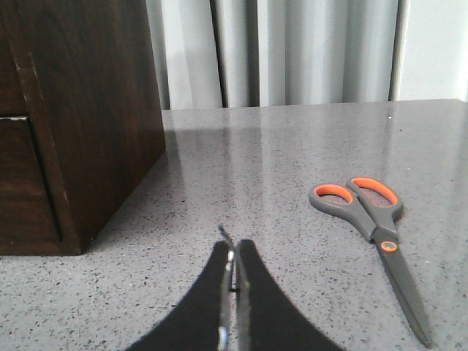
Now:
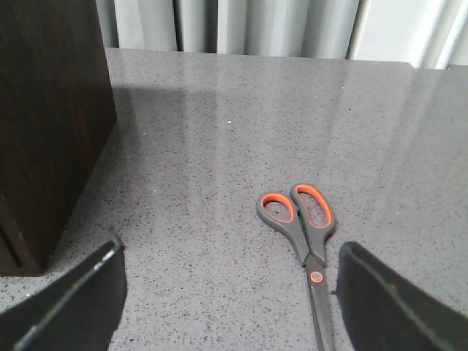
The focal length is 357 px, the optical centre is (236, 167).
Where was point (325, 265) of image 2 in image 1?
[397, 239]
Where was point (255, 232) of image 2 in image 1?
[310, 218]
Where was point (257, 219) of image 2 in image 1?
[311, 209]
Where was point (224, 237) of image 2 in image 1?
[275, 222]
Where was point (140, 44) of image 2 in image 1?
[189, 106]
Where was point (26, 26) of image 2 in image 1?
[90, 10]
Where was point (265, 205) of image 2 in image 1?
[319, 198]
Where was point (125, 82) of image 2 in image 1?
[175, 127]
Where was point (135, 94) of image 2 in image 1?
[183, 133]
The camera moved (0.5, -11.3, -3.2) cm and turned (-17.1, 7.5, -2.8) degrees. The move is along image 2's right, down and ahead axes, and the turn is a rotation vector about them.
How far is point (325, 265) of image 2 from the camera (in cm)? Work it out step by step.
Same point in image 1: (397, 239)
Lens distortion: small
Without the rotation = (397, 239) rotated by (17.1, -7.5, 2.8) degrees = (340, 137)
Parallax in y = 137 - 265 = -128 px
Pixels from centre = 137 - 167 = -30 px
Depth = (focal length * move down - pixels from centre * move ahead) / parallax = (357 * (-11.3) - (-30) * (-3.2)) / (-128) = (-4034.1 - 96) / (-128) = -4130.1 / (-128) = 32.3 cm
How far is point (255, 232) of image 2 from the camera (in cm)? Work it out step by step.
Same point in image 1: (310, 218)
Lens distortion: small
Without the rotation = (310, 218) rotated by (17.1, -7.5, 2.8) degrees = (262, 113)
Parallax in y = 113 - 232 = -119 px
Pixels from centre = 113 - 167 = -54 px
Depth = (focal length * move down - pixels from centre * move ahead) / parallax = (357 * (-11.3) - (-54) * (-3.2)) / (-119) = (-4034.1 - 172.8) / (-119) = -4206.9 / (-119) = 35.4 cm
